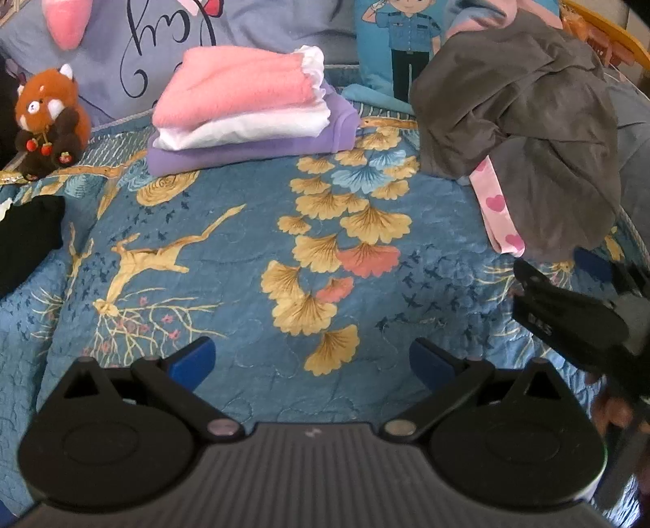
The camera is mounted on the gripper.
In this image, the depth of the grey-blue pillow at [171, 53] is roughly 43.1cm.
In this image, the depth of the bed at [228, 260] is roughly 26.2cm.
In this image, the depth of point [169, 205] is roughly 31.6cm.
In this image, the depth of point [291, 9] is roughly 38.6cm.
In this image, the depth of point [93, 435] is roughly 4.6cm.
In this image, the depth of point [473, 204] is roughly 28.4cm.
